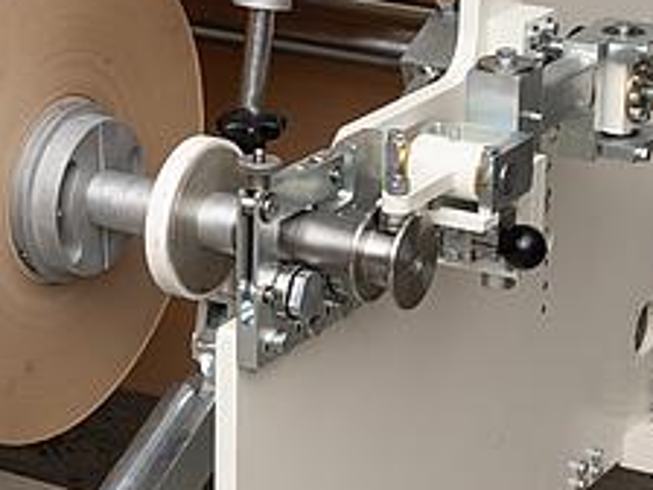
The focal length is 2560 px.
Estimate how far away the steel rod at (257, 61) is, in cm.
236.9
